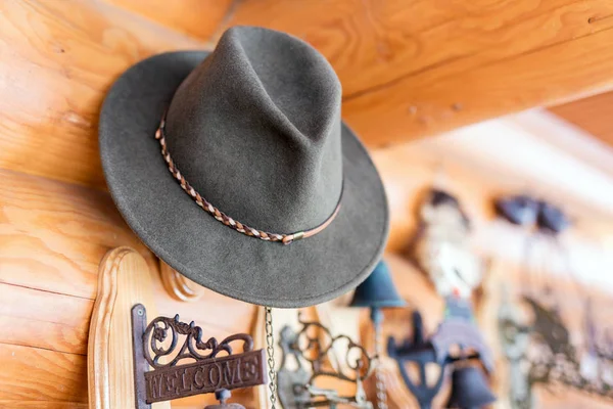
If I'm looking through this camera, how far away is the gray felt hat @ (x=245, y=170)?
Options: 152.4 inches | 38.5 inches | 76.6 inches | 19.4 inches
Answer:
38.5 inches
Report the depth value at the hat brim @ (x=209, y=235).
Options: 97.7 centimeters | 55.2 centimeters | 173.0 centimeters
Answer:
97.7 centimeters
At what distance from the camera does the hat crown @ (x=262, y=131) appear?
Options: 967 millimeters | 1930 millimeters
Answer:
967 millimeters
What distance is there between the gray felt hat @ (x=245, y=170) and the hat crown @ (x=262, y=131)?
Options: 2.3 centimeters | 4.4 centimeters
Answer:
4.4 centimeters
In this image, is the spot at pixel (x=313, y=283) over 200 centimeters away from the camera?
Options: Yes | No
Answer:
No
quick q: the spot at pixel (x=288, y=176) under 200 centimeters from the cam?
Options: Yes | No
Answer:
Yes
